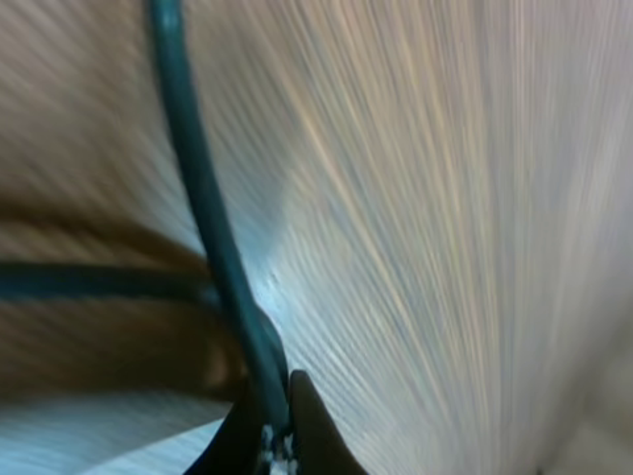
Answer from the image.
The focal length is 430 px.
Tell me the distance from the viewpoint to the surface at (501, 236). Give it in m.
Around 0.159 m.
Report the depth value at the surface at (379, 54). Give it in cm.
Around 8.1 cm.
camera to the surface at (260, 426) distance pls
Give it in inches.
Around 2.6 in.
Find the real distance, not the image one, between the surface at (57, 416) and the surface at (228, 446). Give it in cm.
Around 3.0 cm.
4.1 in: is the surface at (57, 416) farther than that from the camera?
No.
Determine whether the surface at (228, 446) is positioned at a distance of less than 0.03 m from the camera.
No.
